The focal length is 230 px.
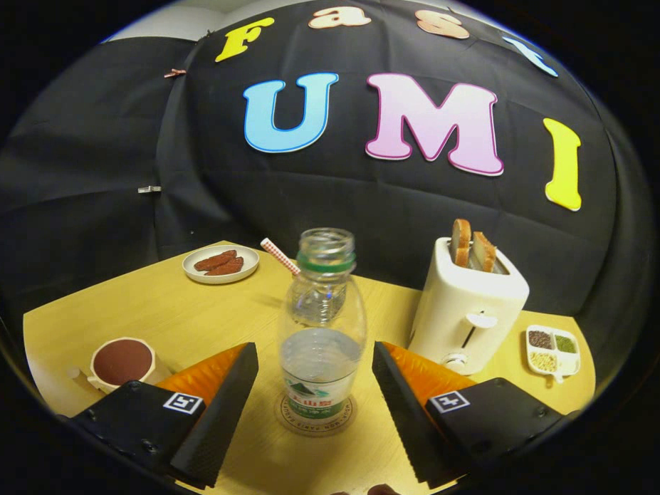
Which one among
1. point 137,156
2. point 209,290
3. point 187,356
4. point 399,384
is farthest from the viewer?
point 137,156

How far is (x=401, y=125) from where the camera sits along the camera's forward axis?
46.8 centimetres

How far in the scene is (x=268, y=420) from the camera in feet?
0.588

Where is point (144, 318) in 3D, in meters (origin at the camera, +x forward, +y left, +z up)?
(0.314, 0.343, -0.150)

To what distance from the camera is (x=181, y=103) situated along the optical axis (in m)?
0.707

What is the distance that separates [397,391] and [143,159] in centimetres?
118.7

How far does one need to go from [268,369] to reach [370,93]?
27.49 inches

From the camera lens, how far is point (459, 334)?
0.721 feet

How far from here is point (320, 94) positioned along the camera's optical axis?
51.8 centimetres

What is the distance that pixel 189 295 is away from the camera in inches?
16.60

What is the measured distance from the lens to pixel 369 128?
500 mm

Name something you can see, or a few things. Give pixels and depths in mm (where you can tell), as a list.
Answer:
- toaster (468, 305): 208 mm
- cup (123, 364)
- bottle (322, 330): 120 mm
- round coaster (292, 416)

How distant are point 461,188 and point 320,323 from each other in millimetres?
502

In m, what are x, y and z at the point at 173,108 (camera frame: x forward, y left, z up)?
(0.704, 0.711, 0.757)

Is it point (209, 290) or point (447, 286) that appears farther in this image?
point (209, 290)

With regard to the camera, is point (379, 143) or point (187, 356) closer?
point (187, 356)

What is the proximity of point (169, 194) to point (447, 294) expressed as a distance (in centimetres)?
109.1

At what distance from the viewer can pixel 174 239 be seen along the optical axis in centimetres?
89.8
